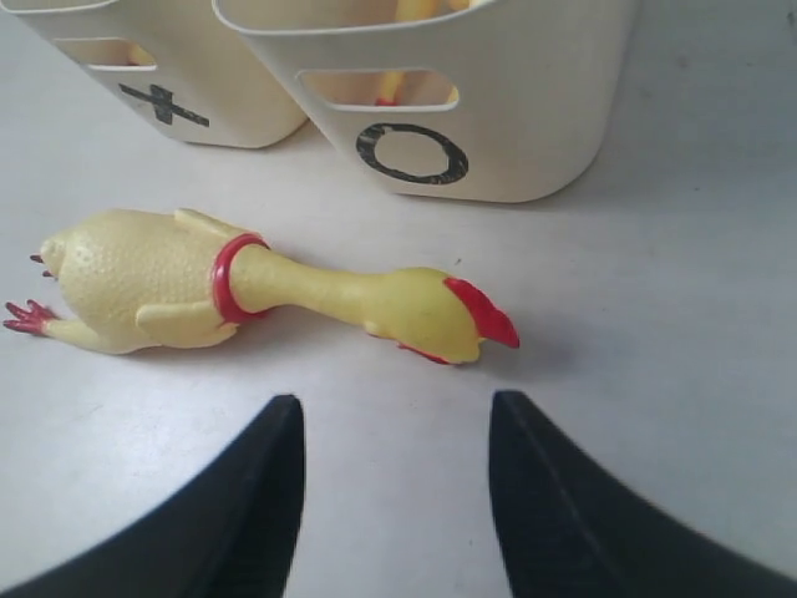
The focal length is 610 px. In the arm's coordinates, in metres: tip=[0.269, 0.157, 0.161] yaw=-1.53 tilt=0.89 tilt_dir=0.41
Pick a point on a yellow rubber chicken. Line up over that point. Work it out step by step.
Yellow rubber chicken: pixel (389, 90)
Where the gripper would land: (551, 517)
Offset right in the picture ≈ -0.070 m
Offset up in the picture ≈ 0.243 m
Picture right, in the arm's axes = (cos(yaw), sin(yaw)) = (cos(-1.53), sin(-1.53)) = (0.041, -0.999)
Picture up, in the arm's axes = (-sin(yaw), cos(yaw)) = (0.999, 0.041)
Move = offset right × picture right + offset up × picture up = -0.070 × (0.041, -0.999) + 0.243 × (0.999, 0.041) = (0.240, 0.080) m
New position = tip + move = (0.269, 0.157) + (0.240, 0.080) = (0.509, 0.237) m
Distance to move = √(0.240² + 0.080²) = 0.253 m
Already lined up (within 0.02 m)? 0.253 ≥ 0.02, so no
